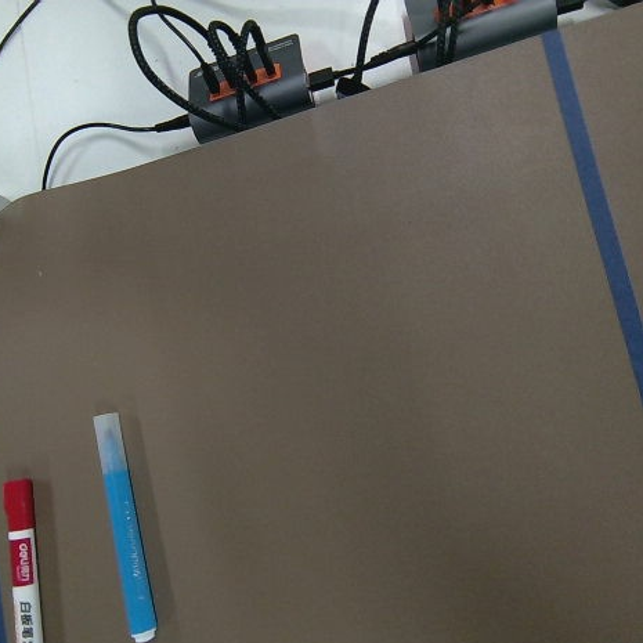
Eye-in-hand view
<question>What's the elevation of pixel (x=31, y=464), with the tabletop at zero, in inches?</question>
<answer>0.0 inches</answer>
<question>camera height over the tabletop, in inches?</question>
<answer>14.3 inches</answer>
